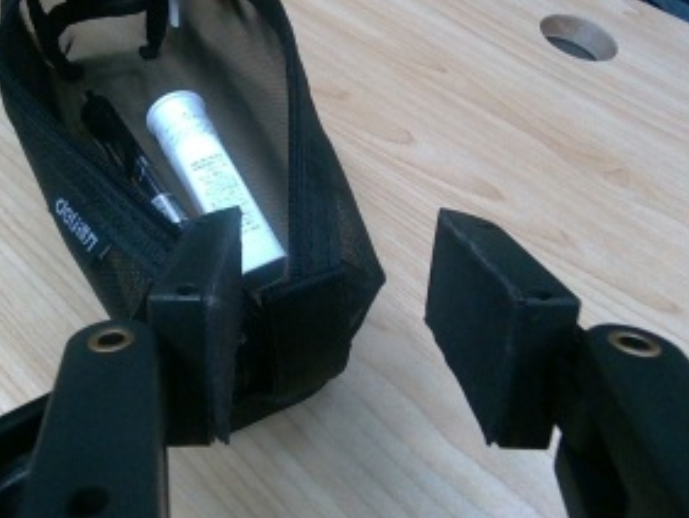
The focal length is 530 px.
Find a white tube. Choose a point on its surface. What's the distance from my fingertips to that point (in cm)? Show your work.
Where the fingertips would meet: at (327, 260), depth ≈ 11.2 cm
White tube: at (179, 125), depth ≈ 21.5 cm
Forward = object depth - fingertip depth = 21.5 - 11.2 = 10.3 cm
Right of the fingertips ≈ -5.2 cm
Down from the fingertips ≈ -4.8 cm
Distance = √(forward² + right² + down²) = √(10.3² + (-5.2)² + (-4.8)²) = 12.5 cm
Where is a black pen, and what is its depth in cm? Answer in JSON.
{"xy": [108, 128], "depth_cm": 22.9}
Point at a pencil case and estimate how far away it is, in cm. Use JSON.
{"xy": [147, 25], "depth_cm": 26.3}
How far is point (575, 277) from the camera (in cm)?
22.3
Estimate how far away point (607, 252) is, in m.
0.23
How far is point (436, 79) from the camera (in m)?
0.29
